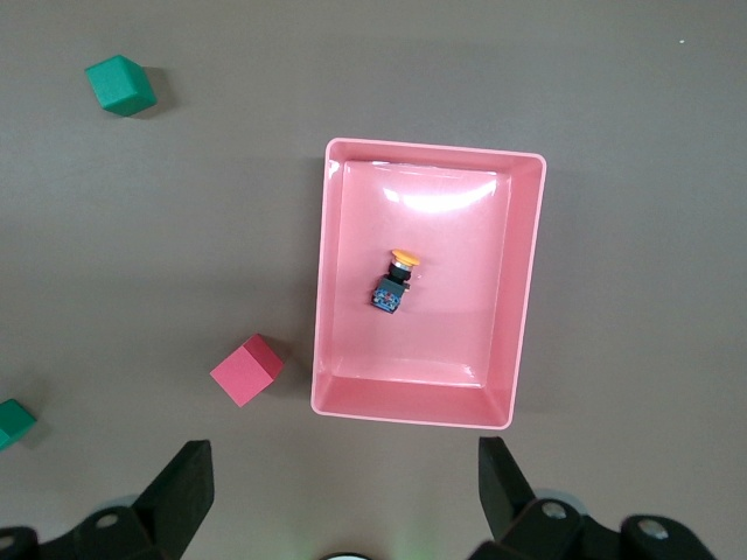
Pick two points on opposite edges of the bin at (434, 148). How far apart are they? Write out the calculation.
Physical size ≈ 32.4 cm
Edge pixels: (413, 422), (437, 146)
Size in pixels = √((437 - 413)² + (422 - 146)²) = 277 px
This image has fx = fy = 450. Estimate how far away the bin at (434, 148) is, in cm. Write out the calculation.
Distance = focal length × physical size / size in pixels = 450 × 32.4 / 277 = 52.6 cm
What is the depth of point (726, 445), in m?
0.635
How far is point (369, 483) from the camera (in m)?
0.665
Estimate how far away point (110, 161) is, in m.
0.599
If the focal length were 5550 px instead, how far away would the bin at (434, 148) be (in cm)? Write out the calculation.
Distance = focal length × physical size / size in pixels = 5550 × 32.4 / 277 = 649.2 cm
